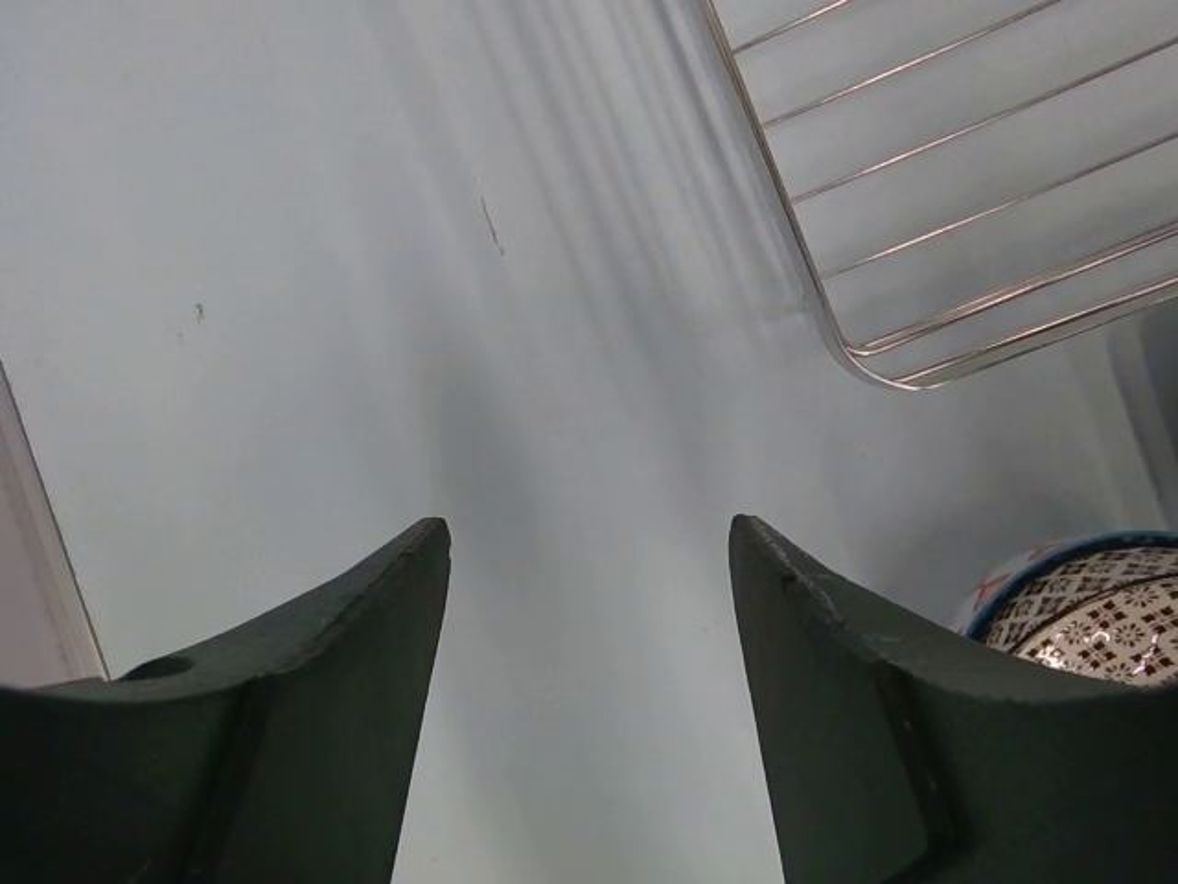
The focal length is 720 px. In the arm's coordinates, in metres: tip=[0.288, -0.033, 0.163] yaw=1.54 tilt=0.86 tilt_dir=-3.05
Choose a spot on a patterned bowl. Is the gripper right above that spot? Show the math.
Patterned bowl: pixel (1086, 606)
Going straight down, the gripper lands at: (641, 478)
Error right in the image ≈ 0.143 m
Error up in the image ≈ -0.034 m
Image right, in the arm's axes = (cos(yaw), sin(yaw)) = (cos(1.54), sin(1.54)) = (0.031, 1.000)
Image up, in the arm's axes = (-sin(yaw), cos(yaw)) = (-1.000, 0.031)
Move = error right · image right + error up · image up = 0.143 · (0.031, 1.000) + (-0.034) · (-1.000, 0.031) = (0.038, 0.142) m
Target = tip + move = (0.288, -0.033) + (0.038, 0.142) = (0.326, 0.109) m
Length of the move = √(0.038² + 0.142²) = 0.147 m
Lined up (within 0.02 m)? 0.147 ≥ 0.02, so no
